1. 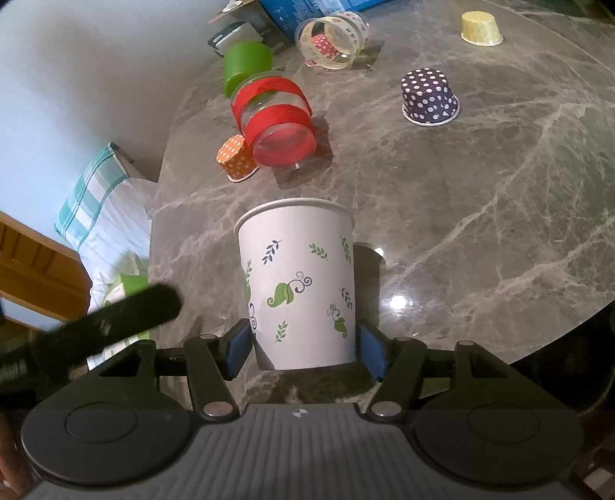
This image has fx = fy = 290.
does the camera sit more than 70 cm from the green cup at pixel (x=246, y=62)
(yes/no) No
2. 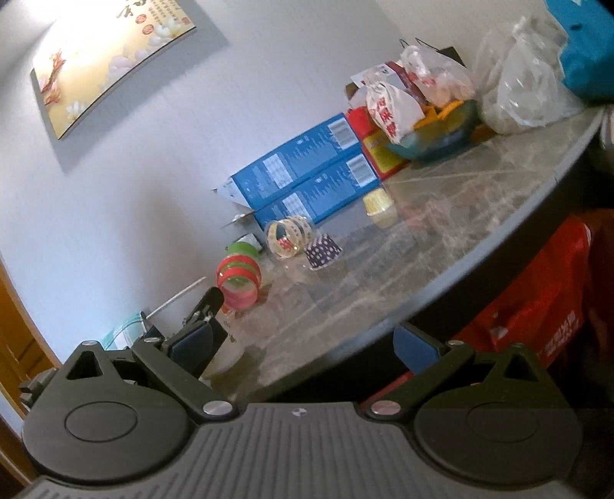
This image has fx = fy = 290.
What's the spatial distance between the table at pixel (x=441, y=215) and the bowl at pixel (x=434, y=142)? 29.7 cm
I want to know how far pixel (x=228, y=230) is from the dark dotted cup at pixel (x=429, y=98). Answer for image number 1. 20.4 cm
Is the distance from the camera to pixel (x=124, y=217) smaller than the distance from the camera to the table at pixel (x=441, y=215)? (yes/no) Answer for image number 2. No
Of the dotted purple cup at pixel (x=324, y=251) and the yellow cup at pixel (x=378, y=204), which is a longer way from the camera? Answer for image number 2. The yellow cup
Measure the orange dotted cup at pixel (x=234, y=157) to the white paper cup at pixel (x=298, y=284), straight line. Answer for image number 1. 18.7 cm
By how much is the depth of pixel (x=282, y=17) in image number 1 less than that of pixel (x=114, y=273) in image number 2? 55.1 cm
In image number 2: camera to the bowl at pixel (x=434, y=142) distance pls 48.6 cm
